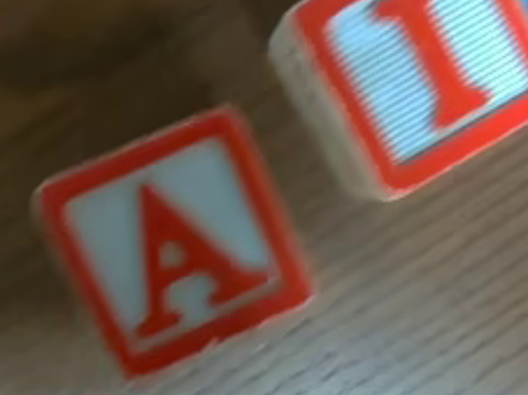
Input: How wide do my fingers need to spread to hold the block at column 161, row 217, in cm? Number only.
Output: 3.0
